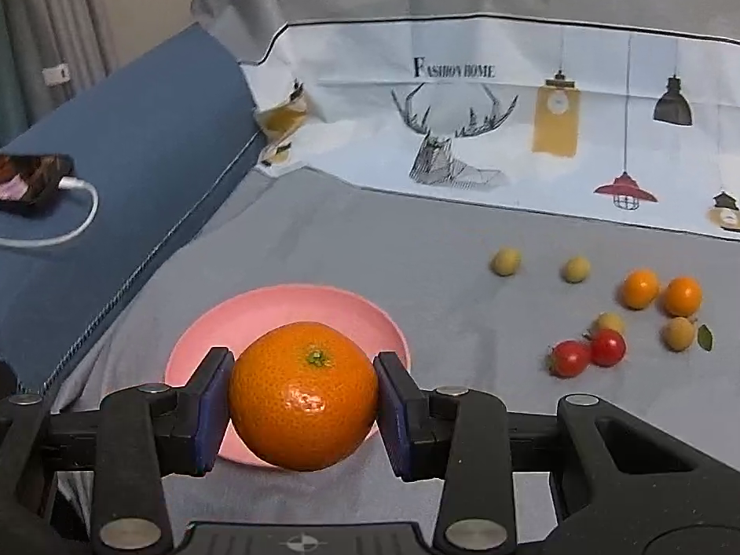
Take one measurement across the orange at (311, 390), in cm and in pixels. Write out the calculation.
Physical size ≈ 3.2 cm
Edges: (245, 443), (361, 351)
Size in the image = √((361 − 245)² + (443 − 351)²) = 148 px
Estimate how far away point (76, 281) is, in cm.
49.1
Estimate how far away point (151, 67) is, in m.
0.737
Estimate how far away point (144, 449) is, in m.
0.077
